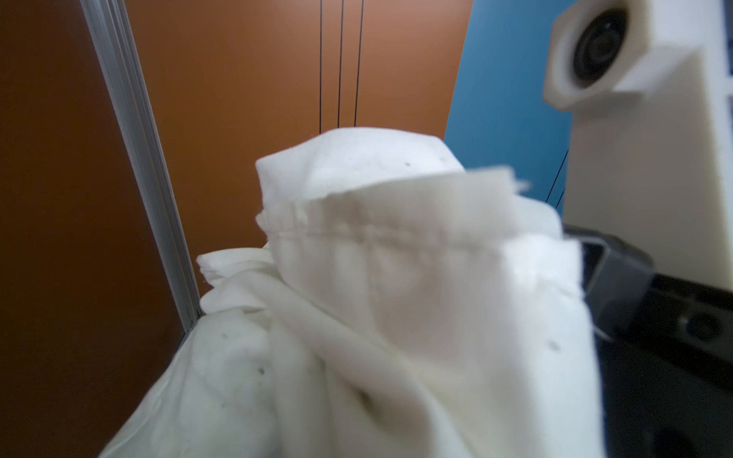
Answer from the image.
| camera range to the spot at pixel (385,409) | 6 centimetres |
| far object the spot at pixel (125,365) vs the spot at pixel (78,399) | the spot at pixel (125,365) |
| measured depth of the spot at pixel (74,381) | 38 centimetres |
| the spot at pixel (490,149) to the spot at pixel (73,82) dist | 76 centimetres |
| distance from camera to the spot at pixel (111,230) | 44 centimetres |
